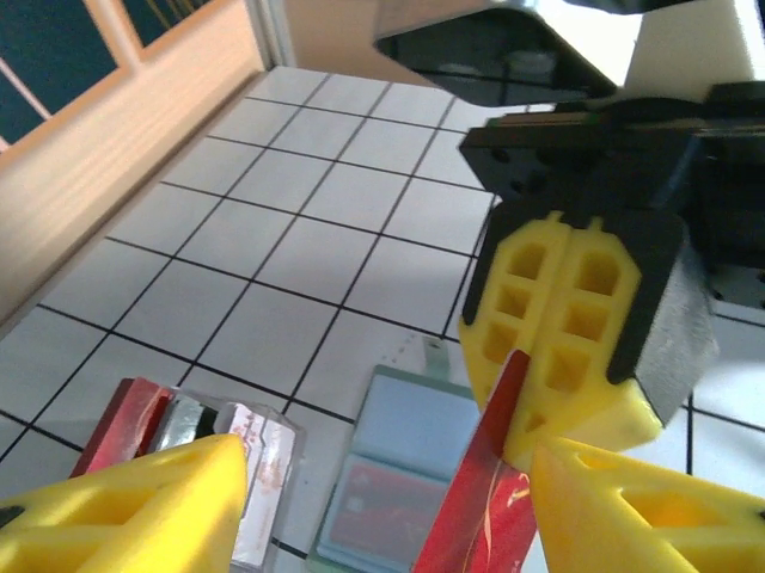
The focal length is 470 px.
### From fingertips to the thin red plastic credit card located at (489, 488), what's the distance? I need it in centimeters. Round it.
4 cm

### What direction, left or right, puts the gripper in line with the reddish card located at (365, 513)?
left

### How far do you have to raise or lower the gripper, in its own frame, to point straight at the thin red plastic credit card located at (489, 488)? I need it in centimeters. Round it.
down: 3 cm

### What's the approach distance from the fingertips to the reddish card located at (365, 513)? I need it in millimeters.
154 mm

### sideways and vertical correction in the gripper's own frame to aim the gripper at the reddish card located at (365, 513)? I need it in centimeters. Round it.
left: 1 cm / down: 21 cm

